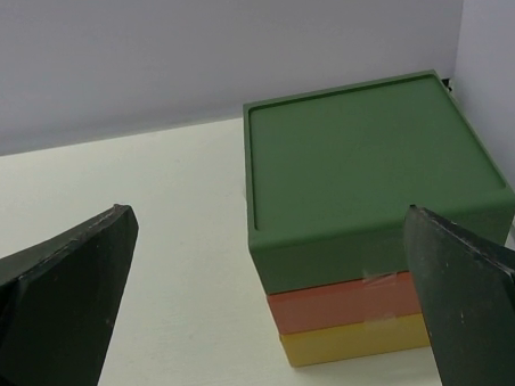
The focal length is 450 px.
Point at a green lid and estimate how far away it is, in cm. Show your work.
Pixel: (342, 158)
Opposite edges: (248, 201), (489, 157)
Size in the image = √((489 - 248)² + (201 - 157)²) = 245 px
True size ≈ 19.0 cm
Depth = focal length × true size / size in the image = 450 × 19.0 / 245 = 34.9 cm
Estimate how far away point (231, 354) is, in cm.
49.4
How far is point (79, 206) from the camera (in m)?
0.709
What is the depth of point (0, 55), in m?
0.760
